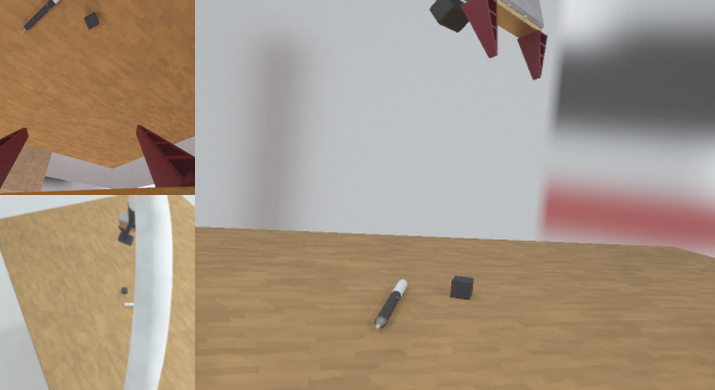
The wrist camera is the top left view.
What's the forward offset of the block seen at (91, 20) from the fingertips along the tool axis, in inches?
roughly 7 in
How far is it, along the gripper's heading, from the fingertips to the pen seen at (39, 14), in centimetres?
roughly 20 cm
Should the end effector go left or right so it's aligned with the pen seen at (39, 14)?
left
